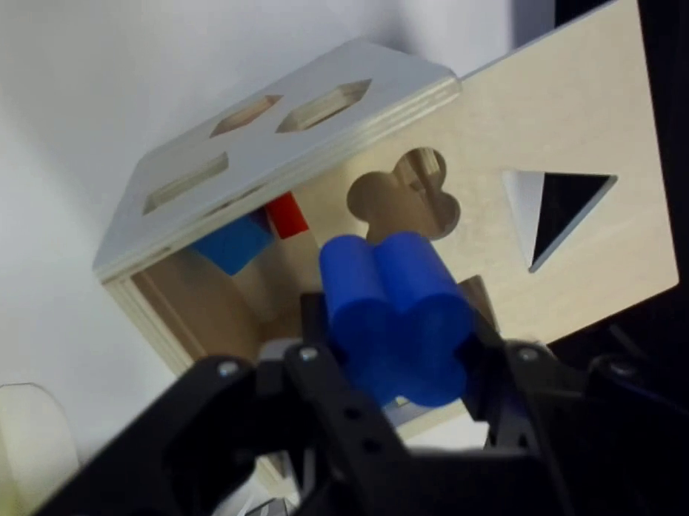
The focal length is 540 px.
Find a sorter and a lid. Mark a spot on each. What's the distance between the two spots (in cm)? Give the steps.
Sorter: pixel (257, 151), depth ≈ 21.1 cm
Lid: pixel (509, 137), depth ≈ 19.8 cm
Difference across the image ≈ 9.2 cm
Depth difference = 21.1 − 19.8 = 1.3 cm
Total distance = √(difference across the image² + depth difference²) = √(9.2² + 1.3²) = 9.3 cm
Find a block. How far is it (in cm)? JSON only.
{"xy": [398, 326], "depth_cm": 14.0}
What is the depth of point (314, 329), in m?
0.144
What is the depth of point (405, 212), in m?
0.220
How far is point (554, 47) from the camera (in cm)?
18.6
